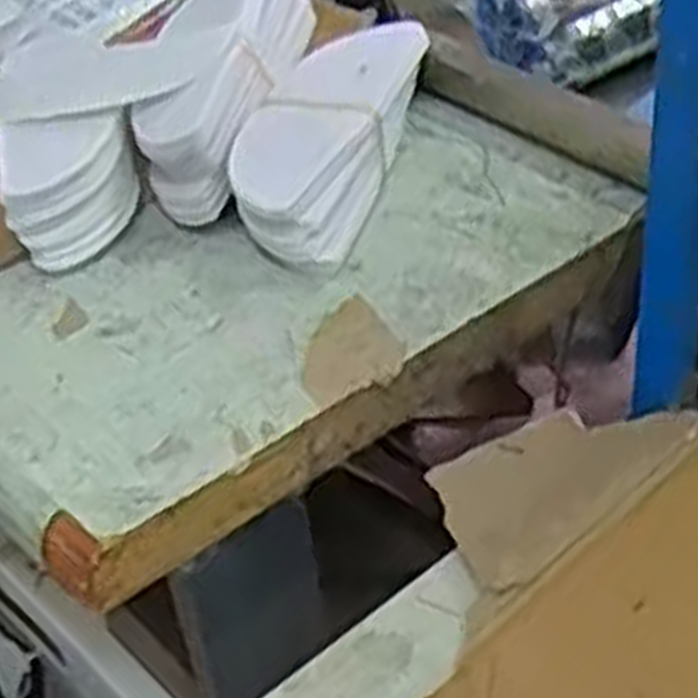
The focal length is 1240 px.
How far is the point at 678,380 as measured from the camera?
2.137 feet

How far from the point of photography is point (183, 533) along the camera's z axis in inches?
23.54

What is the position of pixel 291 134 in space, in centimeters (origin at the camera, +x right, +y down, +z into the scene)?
(-3.4, -13.1, 78.2)

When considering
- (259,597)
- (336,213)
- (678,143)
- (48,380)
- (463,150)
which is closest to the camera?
(678,143)

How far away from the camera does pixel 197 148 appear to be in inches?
29.06

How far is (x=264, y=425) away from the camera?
0.62 m

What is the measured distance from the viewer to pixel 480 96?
86.1cm

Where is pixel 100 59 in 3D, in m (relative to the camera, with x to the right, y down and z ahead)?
(-0.169, -0.198, 0.893)

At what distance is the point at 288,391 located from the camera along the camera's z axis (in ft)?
2.11

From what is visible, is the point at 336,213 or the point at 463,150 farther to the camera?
the point at 463,150

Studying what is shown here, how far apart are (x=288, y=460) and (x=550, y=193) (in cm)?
26.9

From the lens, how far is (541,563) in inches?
23.56

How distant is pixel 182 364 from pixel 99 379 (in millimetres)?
43

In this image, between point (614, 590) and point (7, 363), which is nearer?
point (614, 590)

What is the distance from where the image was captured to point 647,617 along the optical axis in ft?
1.86

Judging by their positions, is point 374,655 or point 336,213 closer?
point 374,655

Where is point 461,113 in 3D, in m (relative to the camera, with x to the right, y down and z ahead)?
(0.078, -0.161, 0.861)

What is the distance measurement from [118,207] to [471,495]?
29.5cm

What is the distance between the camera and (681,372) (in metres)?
0.65

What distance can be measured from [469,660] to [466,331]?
0.641ft

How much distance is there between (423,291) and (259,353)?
4.06 inches

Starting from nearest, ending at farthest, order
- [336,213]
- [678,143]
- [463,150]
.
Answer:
[678,143]
[336,213]
[463,150]

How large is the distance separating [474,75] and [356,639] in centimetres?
44.3
